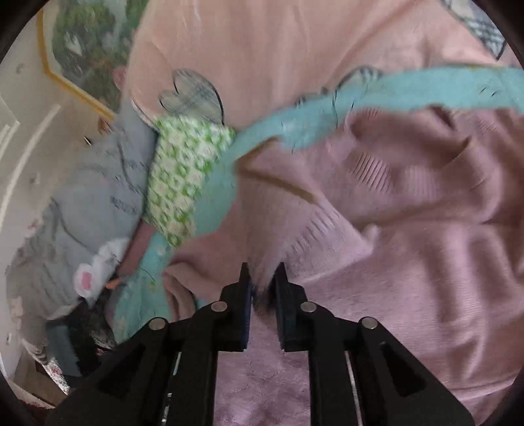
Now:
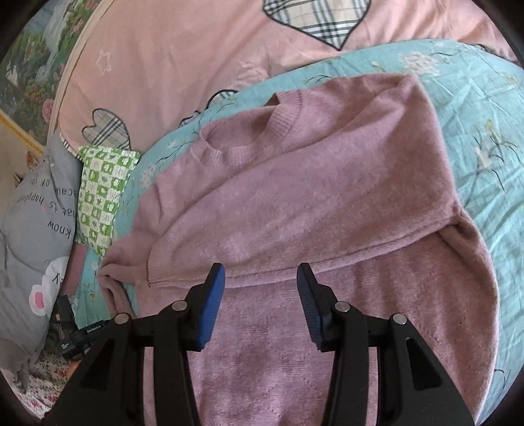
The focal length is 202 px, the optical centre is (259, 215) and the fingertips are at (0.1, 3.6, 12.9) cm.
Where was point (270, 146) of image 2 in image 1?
[463, 190]
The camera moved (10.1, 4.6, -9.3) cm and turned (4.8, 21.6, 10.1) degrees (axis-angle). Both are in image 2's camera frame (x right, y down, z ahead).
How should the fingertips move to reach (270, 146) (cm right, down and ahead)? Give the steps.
Match in image 1: (463, 190)
Lens distortion: too large to triangulate
Estimated depth ≈ 24.0 cm
Right of the camera ≈ 1.3 cm
Down from the camera ≈ -8.5 cm
Offset = (right, down, depth) - fingertips = (1.3, -8.5, 24.0) - (0.1, 3.6, 12.9) = (1.2, -12.1, 11.1) cm
If I closed now, would that point be between the fingertips? no
